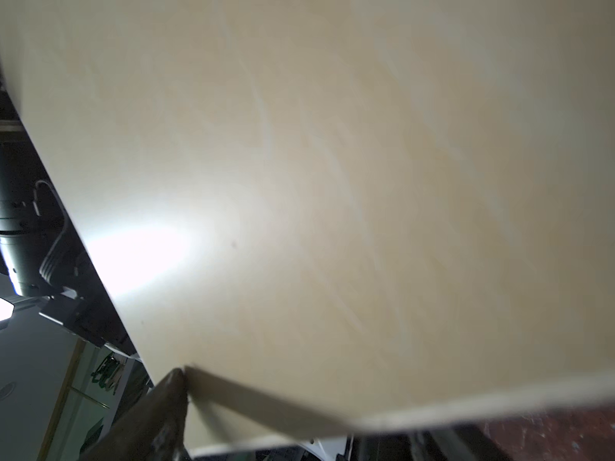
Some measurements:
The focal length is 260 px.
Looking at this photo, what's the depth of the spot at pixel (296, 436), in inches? 2.9 in
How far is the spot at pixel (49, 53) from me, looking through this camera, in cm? 7.3 cm
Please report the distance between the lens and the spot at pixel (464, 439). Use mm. 65 mm
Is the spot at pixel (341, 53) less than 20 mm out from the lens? no
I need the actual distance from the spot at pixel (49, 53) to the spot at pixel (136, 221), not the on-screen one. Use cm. 5.3 cm
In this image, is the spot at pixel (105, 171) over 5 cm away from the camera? yes
